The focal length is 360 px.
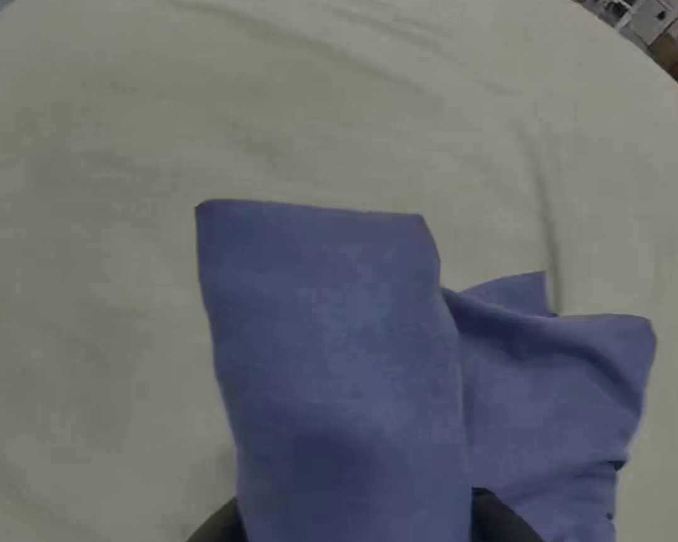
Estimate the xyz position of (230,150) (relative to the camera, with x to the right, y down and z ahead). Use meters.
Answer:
(-0.072, -0.081, 0.224)

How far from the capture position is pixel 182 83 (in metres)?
0.25

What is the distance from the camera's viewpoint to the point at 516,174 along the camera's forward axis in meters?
0.27

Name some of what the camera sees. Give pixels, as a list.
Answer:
- blue short-sleeved shirt (358, 397)

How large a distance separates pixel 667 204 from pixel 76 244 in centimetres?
60.3

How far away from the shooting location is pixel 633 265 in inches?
10.10

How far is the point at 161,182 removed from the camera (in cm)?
20.7

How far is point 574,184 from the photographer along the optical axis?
281mm

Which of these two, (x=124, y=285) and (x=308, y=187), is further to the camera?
(x=308, y=187)

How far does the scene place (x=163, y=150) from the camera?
0.22 m

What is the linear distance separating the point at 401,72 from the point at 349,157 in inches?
5.14

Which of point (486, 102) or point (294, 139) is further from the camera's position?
point (486, 102)

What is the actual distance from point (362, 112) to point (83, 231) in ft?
0.69

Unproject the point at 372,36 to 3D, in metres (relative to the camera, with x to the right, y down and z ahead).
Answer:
(0.028, -0.243, 0.319)

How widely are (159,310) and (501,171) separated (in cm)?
26.3

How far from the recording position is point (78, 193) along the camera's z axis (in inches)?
7.68

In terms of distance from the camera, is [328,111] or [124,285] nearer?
[124,285]

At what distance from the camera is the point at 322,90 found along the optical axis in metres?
0.26
